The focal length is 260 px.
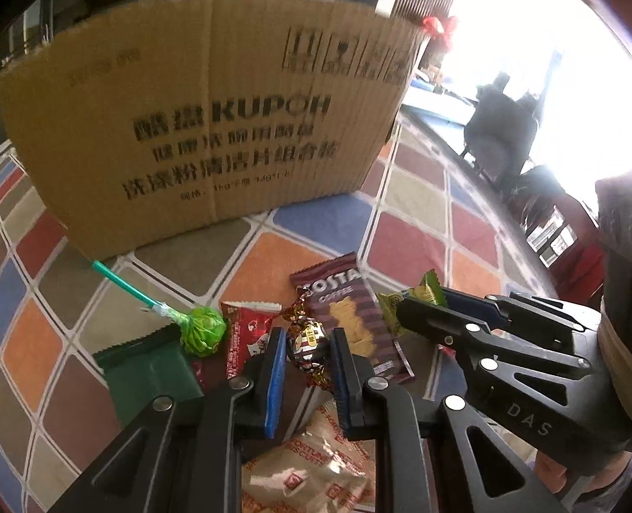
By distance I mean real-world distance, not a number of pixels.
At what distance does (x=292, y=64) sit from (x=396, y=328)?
0.500 feet

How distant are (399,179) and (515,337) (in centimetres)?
19.5

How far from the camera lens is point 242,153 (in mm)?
130

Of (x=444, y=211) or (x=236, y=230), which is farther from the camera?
(x=444, y=211)

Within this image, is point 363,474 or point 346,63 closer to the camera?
point 363,474

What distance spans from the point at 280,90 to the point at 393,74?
70mm

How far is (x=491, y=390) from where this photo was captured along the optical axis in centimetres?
6.4

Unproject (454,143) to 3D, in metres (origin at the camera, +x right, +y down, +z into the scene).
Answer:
(1.443, -1.186, 2.192)

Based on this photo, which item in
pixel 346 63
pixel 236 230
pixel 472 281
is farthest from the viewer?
pixel 472 281

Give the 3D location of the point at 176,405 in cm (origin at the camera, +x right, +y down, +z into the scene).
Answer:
(-4.5, 4.8, 6.4)

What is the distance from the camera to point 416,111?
212.5 cm

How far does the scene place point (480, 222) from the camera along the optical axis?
251 mm

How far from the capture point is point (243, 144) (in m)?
0.125

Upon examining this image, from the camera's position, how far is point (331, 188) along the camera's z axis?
0.198 m

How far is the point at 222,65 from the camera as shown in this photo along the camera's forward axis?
80mm

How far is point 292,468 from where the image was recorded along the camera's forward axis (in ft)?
0.250

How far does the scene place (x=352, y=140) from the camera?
0.159 m

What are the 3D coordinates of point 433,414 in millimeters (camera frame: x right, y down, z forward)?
(38, 50, 64)

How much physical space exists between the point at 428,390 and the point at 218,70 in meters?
0.209

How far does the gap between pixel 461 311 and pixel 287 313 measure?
10.3cm

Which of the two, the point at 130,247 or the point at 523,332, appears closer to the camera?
the point at 523,332

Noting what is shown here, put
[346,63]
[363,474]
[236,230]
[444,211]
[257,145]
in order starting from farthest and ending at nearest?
1. [444,211]
2. [236,230]
3. [257,145]
4. [346,63]
5. [363,474]

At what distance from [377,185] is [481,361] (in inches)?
7.60
